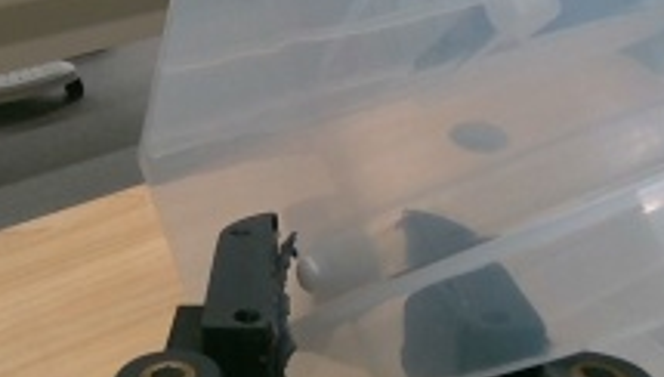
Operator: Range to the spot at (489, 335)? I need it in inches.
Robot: Depth: 3.0 in.
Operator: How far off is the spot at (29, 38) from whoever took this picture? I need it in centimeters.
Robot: The spot at (29, 38) sits about 131.9 cm away.
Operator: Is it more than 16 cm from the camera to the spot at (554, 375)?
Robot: Nope
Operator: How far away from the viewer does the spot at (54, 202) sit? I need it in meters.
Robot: Estimated at 1.501 m.
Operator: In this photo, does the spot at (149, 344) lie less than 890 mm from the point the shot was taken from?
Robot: Yep
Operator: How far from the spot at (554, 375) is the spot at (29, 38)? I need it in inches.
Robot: I get 56.5 in.
